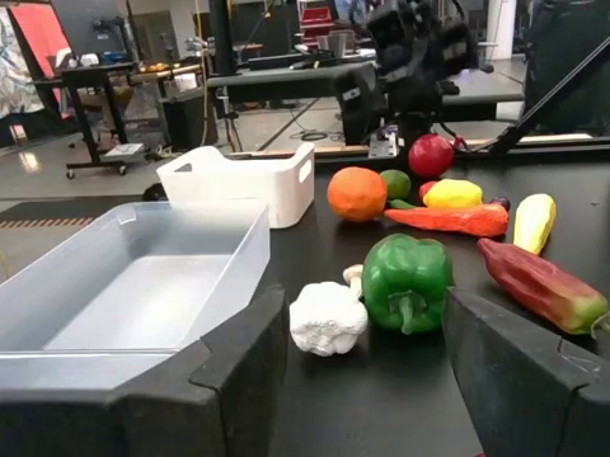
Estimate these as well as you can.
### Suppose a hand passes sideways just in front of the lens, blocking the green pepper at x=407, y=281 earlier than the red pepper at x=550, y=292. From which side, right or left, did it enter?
left

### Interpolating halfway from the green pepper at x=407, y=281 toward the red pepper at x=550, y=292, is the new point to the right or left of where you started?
right

